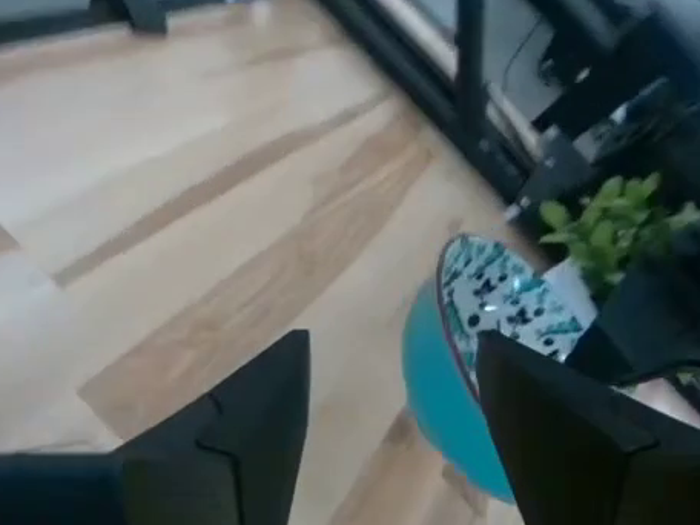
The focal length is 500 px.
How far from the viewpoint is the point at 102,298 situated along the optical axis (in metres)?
0.25

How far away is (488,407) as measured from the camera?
0.326ft

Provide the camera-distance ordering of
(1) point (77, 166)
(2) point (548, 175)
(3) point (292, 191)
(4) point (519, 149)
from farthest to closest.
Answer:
(4) point (519, 149), (2) point (548, 175), (3) point (292, 191), (1) point (77, 166)

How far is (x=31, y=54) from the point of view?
29.9 cm

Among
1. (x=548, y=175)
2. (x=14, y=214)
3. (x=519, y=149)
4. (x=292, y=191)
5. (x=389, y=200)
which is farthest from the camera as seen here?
(x=519, y=149)

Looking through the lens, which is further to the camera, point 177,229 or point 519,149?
point 519,149

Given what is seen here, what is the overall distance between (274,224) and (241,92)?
120mm

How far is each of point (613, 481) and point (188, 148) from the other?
0.32 m

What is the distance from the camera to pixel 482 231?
0.47 metres

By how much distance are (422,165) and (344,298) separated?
0.621 feet

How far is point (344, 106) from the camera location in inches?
17.64

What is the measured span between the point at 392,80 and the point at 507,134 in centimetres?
14.4

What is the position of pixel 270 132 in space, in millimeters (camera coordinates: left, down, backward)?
(60, -98, -379)

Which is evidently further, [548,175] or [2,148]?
[548,175]

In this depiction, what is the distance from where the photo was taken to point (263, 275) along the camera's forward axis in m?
0.31

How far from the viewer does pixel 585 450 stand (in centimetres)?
6.7

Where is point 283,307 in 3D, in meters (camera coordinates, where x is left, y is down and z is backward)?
(0.041, 0.028, -0.307)

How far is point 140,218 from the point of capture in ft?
0.94

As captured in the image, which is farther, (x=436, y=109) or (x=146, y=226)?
(x=436, y=109)

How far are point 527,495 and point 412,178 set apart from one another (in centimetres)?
38.4

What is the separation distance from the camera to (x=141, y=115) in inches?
12.66

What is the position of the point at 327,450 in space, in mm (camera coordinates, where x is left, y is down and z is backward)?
(12, 105, -277)

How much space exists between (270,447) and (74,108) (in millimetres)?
297
